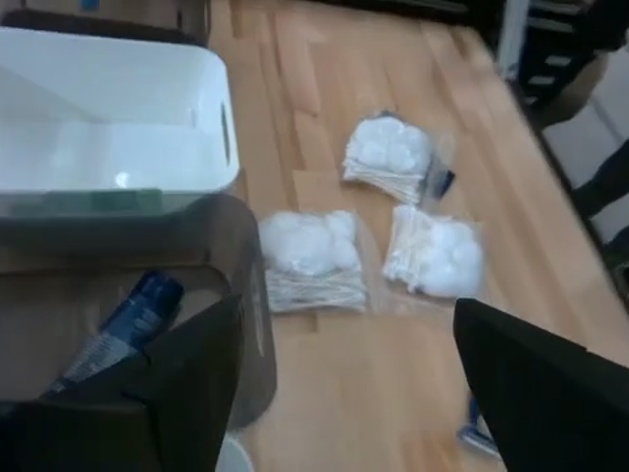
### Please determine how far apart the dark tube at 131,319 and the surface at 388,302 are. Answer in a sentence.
I get 19.5 cm.

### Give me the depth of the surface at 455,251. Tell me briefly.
Somewhere near 36.4 cm.

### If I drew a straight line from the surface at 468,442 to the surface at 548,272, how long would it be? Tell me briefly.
Close to 20.2 cm.

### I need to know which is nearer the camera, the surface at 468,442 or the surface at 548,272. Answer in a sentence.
It looks like the surface at 468,442 is nearer.

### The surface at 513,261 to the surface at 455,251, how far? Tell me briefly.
Around 8.6 cm.

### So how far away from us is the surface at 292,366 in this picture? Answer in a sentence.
The camera is 30.3 cm from the surface at 292,366.

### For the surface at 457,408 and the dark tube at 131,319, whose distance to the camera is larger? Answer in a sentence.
The surface at 457,408 lies farther out.

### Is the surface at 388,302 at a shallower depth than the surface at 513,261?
yes

